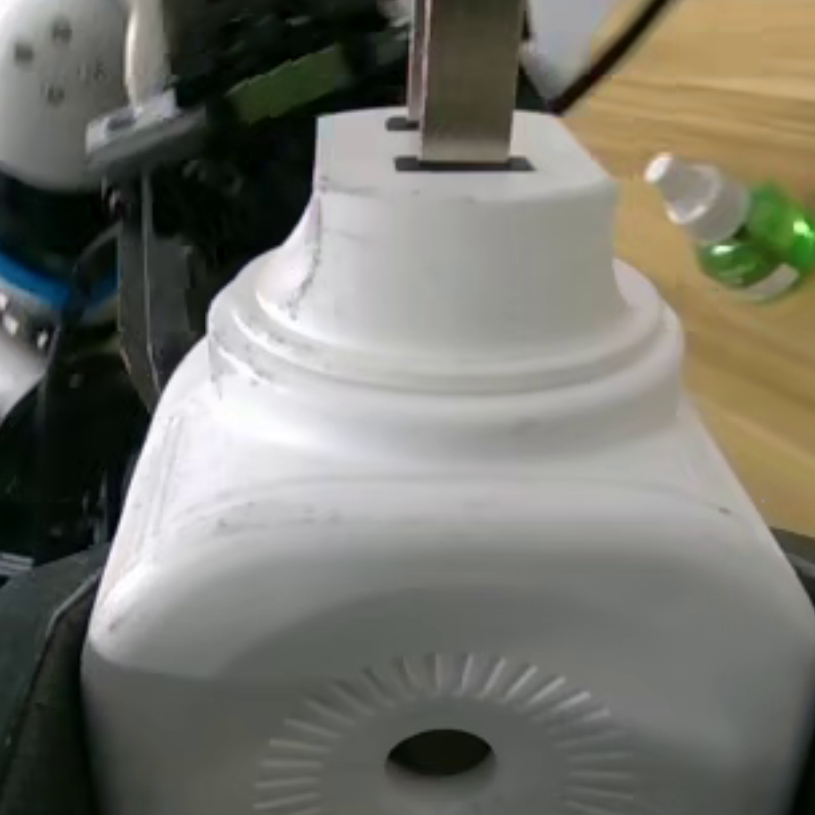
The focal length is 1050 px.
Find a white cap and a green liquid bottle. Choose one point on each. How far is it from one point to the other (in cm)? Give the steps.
White cap: at (704, 199), depth: about 41.3 cm
Green liquid bottle: at (757, 239), depth: about 41.8 cm
Gap across the image: about 2.8 cm
Depth gap = 41.8 - 41.3 = 0.5 cm
Straight-line distance = sqrt(gap across the image^2 + depth gap^2) = sqrt(2.8^2 + 0.5^2) = 2.8 cm
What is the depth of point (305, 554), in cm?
6.9
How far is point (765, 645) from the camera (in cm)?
7.2
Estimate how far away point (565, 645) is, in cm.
7.3
